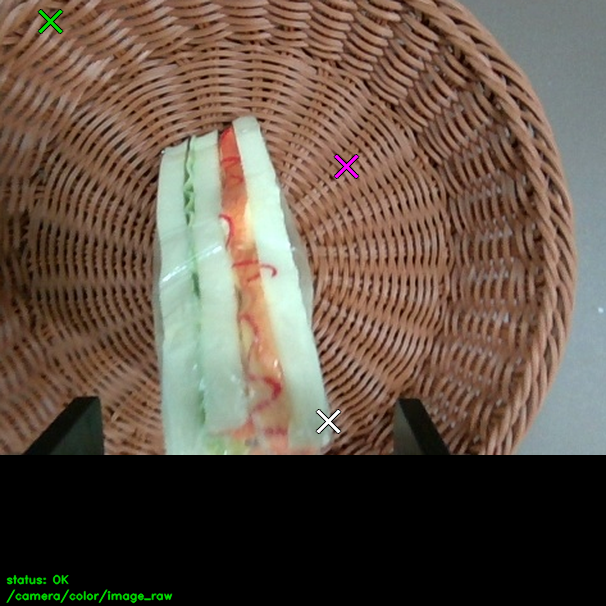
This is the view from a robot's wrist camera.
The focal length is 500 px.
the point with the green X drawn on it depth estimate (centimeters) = 20.4
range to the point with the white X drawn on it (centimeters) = 14.7
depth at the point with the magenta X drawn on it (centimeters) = 24.7
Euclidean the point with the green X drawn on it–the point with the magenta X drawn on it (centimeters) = 14.4
